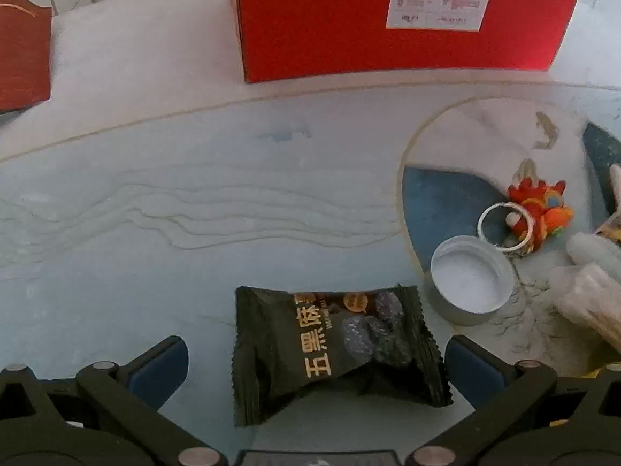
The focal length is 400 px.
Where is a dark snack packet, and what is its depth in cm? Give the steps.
Pixel: (332, 346)
Endpoints: (232, 357), (434, 344)
Apparent size = sqrt((434 - 232)^2 + (357 - 344)^2) = 202 px
Real size ≈ 7.1 cm
Distance = focal length * real size / apparent size = 400 * 7.1 / 202 = 14.1 cm
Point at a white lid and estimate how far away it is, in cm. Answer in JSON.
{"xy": [469, 277], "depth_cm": 17.0}
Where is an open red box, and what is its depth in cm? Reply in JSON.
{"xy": [396, 5], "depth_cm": 23.2}
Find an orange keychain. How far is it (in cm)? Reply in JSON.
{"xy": [535, 213], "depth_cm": 19.1}
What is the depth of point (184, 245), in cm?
18.9
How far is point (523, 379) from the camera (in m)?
0.086
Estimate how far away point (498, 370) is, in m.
0.099
